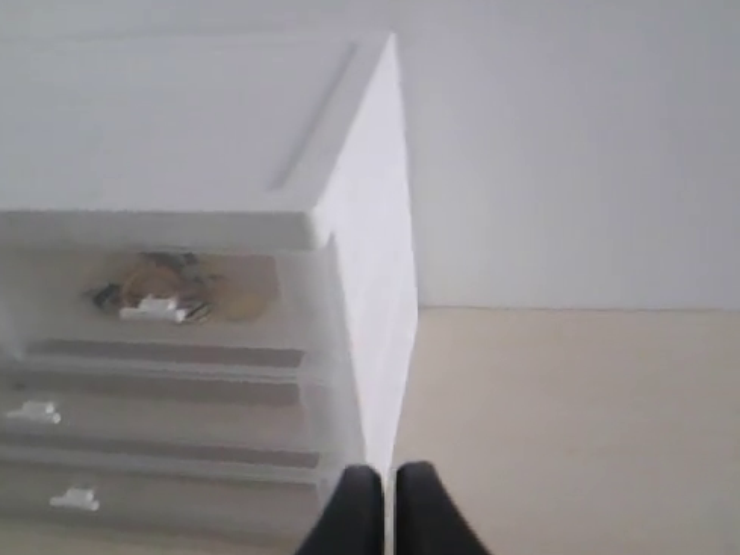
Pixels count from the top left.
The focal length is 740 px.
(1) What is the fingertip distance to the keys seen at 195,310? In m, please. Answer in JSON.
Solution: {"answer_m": 0.277}
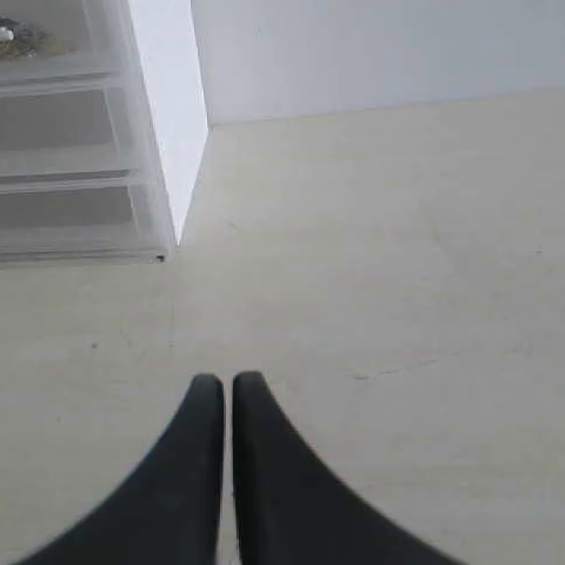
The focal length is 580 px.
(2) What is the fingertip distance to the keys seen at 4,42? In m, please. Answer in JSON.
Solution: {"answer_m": 0.363}
